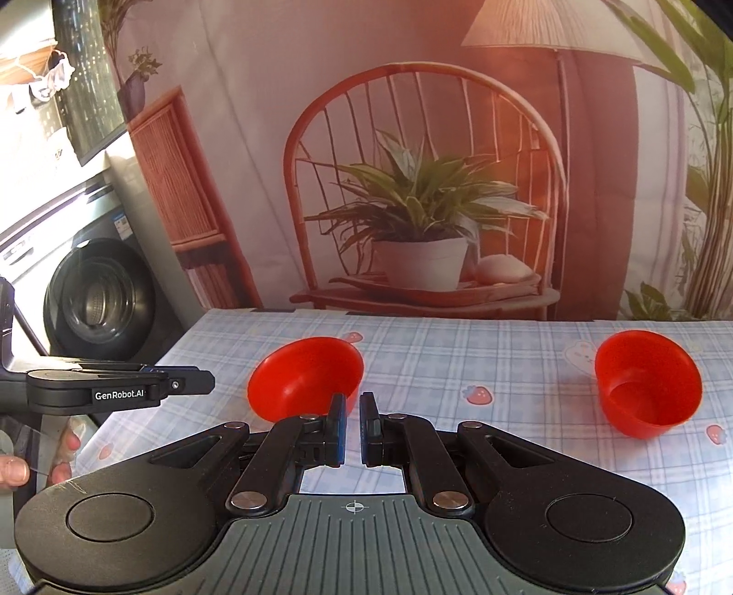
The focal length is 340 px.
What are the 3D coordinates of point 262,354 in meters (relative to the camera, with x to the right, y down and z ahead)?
(-0.122, 0.050, 0.465)

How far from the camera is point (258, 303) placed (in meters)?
0.685

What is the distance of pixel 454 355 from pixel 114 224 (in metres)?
1.376

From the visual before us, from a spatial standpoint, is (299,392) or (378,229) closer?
(299,392)

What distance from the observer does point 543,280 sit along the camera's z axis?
47.2 cm

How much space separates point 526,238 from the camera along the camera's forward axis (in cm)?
43.9

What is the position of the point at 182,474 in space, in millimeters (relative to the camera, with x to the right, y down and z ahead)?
(-35, 33, 60)

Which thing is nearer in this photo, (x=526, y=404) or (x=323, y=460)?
(x=323, y=460)

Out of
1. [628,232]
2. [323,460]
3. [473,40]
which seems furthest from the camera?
[628,232]

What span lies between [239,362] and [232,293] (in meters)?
0.269

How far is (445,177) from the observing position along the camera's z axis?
0.424 meters

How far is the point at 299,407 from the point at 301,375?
0.123 ft

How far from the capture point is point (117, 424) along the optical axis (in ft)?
1.316

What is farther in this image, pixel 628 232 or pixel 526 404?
pixel 628 232

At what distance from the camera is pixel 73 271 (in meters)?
0.946

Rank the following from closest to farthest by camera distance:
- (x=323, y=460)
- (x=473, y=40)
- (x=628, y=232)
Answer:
1. (x=323, y=460)
2. (x=473, y=40)
3. (x=628, y=232)

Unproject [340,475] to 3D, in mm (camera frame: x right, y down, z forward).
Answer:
(-9, 141, 287)

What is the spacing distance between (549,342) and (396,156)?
1.021 ft

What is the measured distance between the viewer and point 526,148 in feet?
1.178

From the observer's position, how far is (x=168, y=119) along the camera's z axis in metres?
0.475

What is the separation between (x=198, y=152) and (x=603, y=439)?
0.692 metres

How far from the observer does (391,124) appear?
399 mm

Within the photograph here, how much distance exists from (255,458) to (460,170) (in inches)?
17.44
